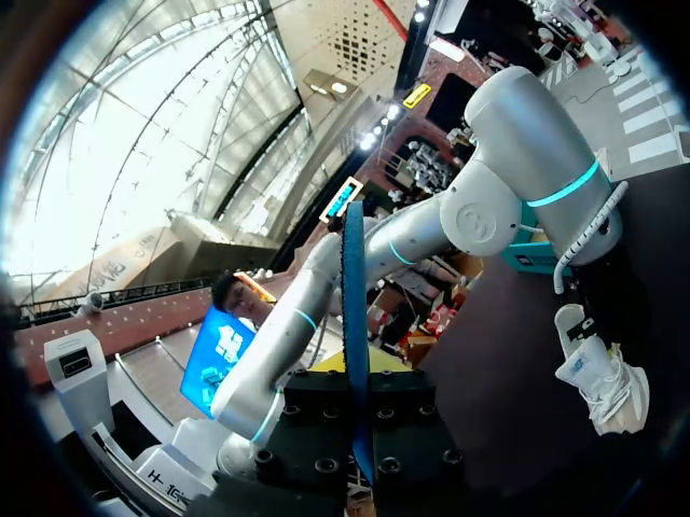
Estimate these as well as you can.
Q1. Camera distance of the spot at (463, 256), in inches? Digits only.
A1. 115.6

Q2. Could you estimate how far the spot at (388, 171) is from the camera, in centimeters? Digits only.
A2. 635.4

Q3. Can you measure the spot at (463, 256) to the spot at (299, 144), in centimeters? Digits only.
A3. 547.7

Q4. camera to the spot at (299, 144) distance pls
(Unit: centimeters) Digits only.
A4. 578.7

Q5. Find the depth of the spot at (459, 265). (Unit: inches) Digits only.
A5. 113.6

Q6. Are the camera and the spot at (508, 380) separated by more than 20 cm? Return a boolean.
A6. true

